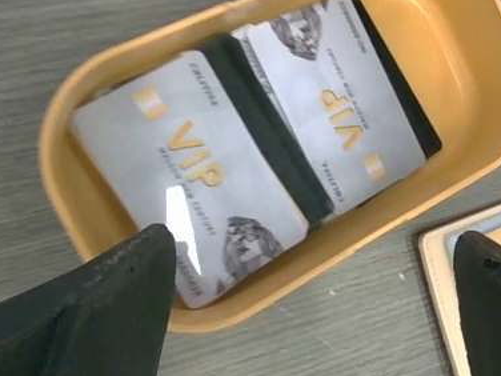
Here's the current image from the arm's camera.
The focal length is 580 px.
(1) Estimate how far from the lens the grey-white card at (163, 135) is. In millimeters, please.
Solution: Approximately 215 millimetres.
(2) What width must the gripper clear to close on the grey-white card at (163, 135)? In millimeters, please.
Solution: Approximately 54 millimetres.
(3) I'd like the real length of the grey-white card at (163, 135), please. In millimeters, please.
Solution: Approximately 84 millimetres.
